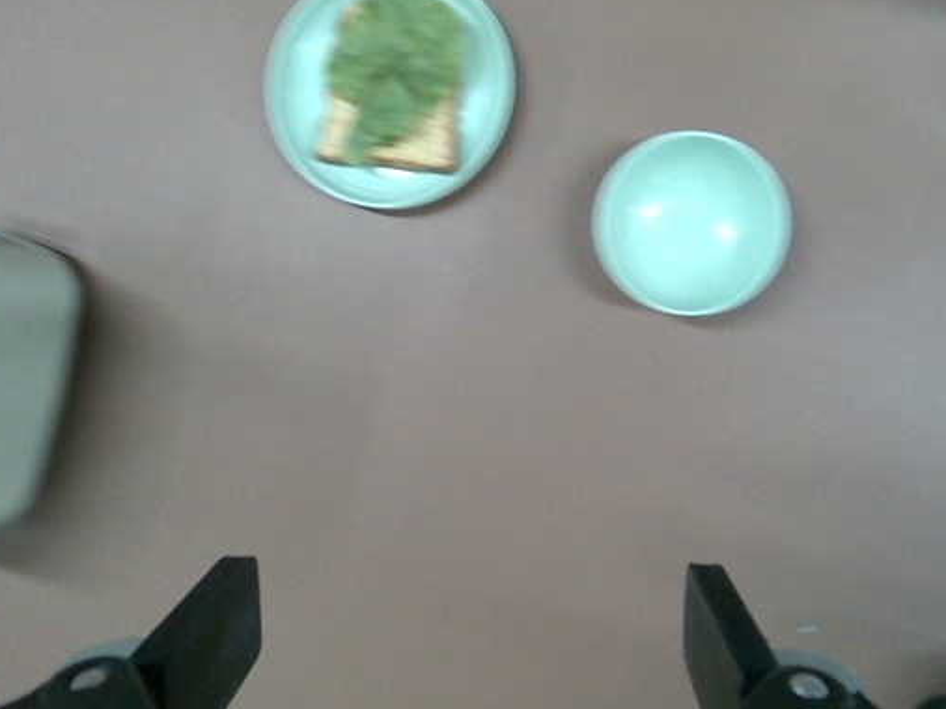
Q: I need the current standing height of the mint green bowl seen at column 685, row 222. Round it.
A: 5 centimeters
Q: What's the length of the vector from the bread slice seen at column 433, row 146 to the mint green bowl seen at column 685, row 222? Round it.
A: 21 centimeters
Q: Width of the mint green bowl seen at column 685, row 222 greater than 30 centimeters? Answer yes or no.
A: no
